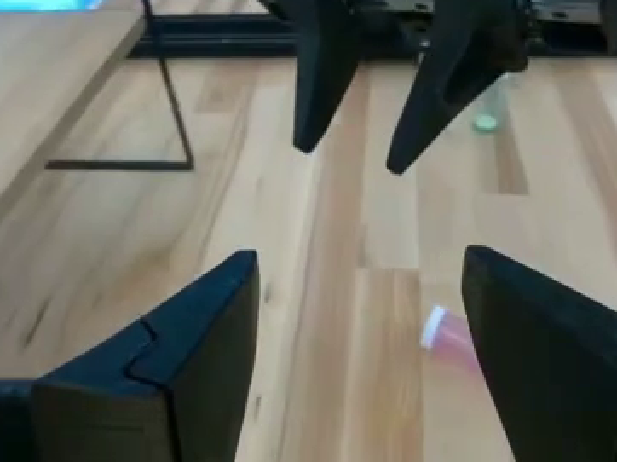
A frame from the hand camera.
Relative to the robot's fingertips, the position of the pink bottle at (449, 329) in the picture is lower.
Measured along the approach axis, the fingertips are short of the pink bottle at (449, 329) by 18 centimetres.
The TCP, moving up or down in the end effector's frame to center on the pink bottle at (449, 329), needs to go 14 centimetres down.
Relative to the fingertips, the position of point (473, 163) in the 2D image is higher.
